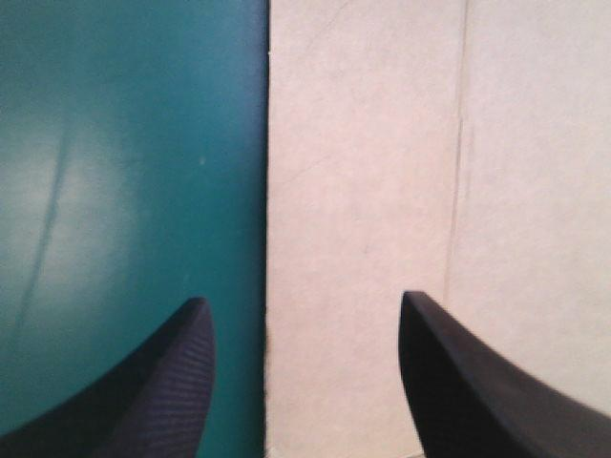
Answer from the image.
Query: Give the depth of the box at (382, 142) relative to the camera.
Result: 244 millimetres
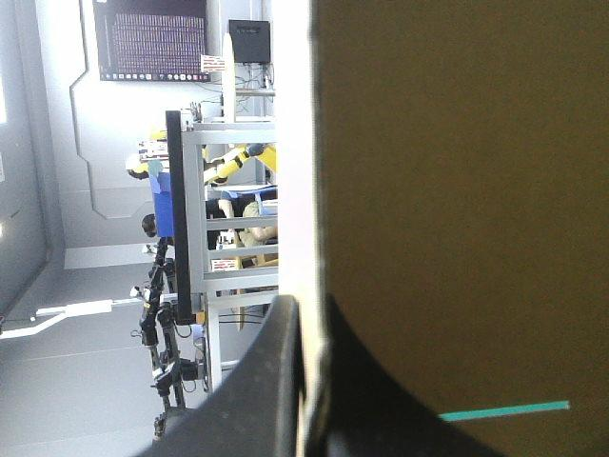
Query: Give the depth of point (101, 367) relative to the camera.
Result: 3969 millimetres
